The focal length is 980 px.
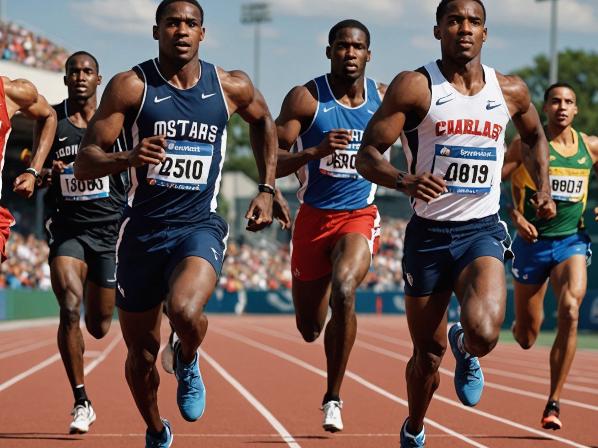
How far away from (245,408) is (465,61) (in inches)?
199

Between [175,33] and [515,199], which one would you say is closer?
[175,33]

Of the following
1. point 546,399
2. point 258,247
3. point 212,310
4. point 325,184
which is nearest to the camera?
point 325,184

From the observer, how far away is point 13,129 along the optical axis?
1382 inches

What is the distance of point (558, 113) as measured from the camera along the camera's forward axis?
27.5ft

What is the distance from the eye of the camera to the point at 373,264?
138 ft

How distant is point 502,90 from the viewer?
535 centimetres

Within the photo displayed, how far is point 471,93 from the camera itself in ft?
17.2

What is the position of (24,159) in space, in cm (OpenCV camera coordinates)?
(-212, -50, 756)

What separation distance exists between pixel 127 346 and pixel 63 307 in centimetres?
246

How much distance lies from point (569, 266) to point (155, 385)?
4.12 meters

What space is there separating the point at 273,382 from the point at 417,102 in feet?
24.0

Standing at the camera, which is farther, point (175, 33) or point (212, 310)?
point (212, 310)

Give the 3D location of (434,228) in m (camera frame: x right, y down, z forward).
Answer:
(0.74, 0.02, 5.33)

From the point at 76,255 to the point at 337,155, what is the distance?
2189 mm

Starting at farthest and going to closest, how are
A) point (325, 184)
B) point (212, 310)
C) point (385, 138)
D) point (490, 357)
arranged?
point (212, 310) → point (490, 357) → point (325, 184) → point (385, 138)

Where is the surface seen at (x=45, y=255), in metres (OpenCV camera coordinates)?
(-8.35, 1.03, 32.14)

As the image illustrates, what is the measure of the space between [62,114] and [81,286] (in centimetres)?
144

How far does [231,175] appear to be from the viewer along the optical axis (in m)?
76.5

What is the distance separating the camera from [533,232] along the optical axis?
7.31 meters

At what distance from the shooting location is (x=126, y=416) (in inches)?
334

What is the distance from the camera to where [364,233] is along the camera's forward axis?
281 inches

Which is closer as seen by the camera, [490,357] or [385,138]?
[385,138]
